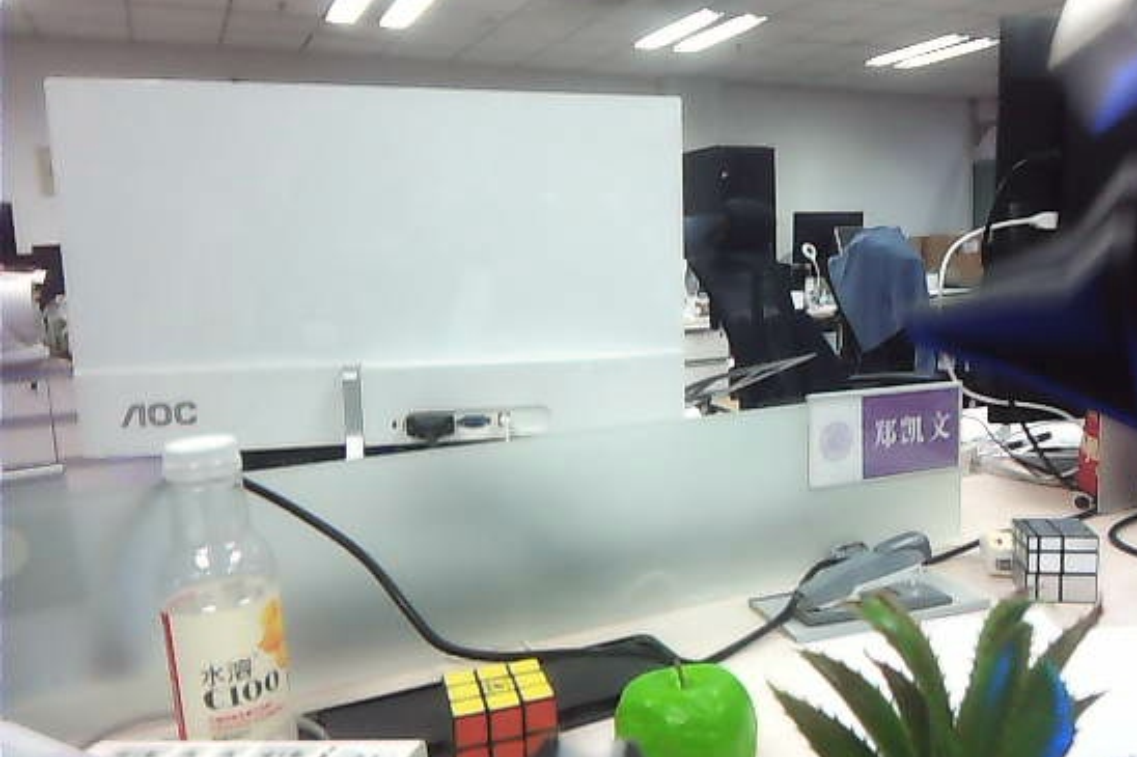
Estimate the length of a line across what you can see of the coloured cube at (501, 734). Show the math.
Real size ≈ 5.5 cm
Edges: (454, 740), (555, 729)
Size in pixels = √((555 − 454)² + (740 − 729)²) = 102 px
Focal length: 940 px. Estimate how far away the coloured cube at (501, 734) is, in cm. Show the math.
Depth = focal length × real size ÷ size in pixels = 940 × 5.5 ÷ 102 = 50.7 cm
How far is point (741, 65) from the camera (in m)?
6.450
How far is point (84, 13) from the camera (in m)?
5.391
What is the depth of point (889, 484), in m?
0.895
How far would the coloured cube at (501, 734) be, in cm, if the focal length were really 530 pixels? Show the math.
Depth = focal length × real size ÷ size in pixels = 530 × 5.5 ÷ 102 = 28.6 cm
